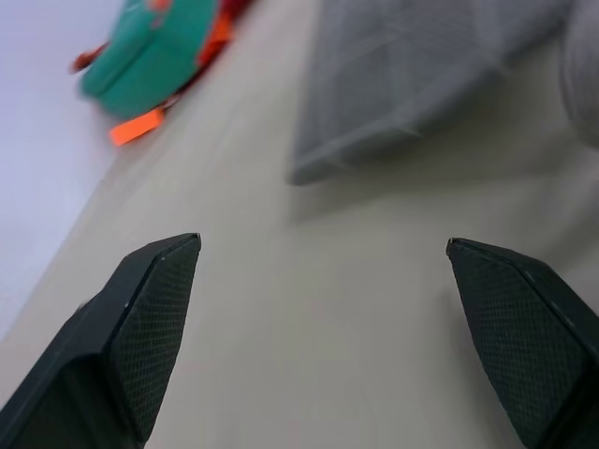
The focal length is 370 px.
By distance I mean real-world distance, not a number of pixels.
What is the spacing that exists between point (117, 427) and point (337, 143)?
120 mm

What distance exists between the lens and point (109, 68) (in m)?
0.450

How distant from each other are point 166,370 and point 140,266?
2.3cm

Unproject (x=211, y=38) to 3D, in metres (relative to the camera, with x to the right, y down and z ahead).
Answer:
(-0.107, -0.227, 0.445)

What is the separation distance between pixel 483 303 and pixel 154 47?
0.457 m

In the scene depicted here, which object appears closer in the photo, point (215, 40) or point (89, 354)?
point (89, 354)

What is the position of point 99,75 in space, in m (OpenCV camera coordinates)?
(-0.251, -0.189, 0.459)

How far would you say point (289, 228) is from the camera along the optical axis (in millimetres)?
173

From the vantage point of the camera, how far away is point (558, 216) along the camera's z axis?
99 mm

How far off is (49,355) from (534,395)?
83 millimetres

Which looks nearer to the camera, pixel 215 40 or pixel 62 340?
pixel 62 340

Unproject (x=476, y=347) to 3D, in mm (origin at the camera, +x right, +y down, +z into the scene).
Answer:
(42, 29, 86)

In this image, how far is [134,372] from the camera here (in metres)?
0.062

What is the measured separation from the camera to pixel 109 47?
1.452 ft

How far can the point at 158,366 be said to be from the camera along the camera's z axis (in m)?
0.071

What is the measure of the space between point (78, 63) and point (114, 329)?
1.786 ft

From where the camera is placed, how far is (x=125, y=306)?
62mm

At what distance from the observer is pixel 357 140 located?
138 mm

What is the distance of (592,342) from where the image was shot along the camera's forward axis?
0.185ft

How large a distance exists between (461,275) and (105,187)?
1.903ft

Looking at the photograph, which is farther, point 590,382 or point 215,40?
point 215,40
